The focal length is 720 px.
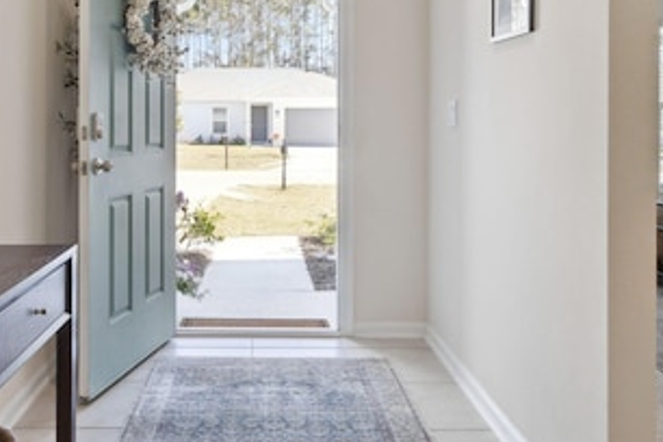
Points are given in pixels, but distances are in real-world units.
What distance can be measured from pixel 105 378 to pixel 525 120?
1.89 m

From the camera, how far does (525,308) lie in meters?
2.48

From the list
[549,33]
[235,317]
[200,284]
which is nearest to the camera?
[549,33]

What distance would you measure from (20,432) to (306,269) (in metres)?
3.42

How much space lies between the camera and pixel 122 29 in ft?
9.75

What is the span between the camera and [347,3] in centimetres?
355

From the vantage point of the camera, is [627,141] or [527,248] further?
[527,248]

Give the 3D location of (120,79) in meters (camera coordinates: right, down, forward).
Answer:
(-0.90, -0.61, 2.97)

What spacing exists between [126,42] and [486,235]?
66.5 inches

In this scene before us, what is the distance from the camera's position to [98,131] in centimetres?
278

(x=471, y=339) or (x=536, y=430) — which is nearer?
(x=536, y=430)

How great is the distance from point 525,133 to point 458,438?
3.55ft

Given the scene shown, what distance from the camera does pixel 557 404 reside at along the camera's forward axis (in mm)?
2224

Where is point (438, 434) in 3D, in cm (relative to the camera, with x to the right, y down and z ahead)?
(36, 74, 270)

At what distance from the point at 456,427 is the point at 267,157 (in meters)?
5.28

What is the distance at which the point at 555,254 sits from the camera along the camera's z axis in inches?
87.3

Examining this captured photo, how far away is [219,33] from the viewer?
631cm

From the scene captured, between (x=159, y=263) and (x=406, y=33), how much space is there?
1665mm

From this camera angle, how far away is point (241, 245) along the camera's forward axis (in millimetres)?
6738

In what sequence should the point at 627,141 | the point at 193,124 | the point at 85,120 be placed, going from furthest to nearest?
the point at 193,124, the point at 85,120, the point at 627,141

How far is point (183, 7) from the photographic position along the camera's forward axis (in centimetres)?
339

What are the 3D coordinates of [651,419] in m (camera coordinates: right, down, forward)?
(0.77, 0.47, 1.93)

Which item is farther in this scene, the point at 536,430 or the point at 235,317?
the point at 235,317
